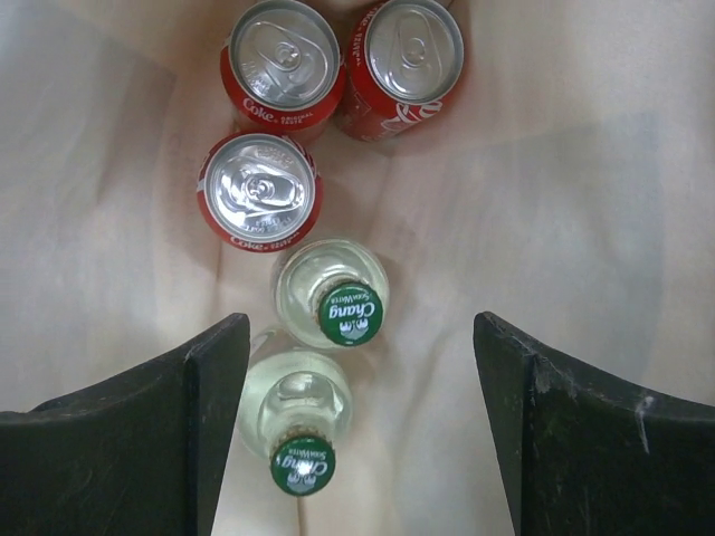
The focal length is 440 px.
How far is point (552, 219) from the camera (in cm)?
16.1
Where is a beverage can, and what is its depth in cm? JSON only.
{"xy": [259, 192], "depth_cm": 21.9}
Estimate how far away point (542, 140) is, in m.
0.167
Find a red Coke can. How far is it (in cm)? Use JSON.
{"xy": [406, 55], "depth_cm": 23.0}
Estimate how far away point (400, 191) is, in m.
0.312
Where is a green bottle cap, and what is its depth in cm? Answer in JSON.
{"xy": [351, 312], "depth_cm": 17.8}
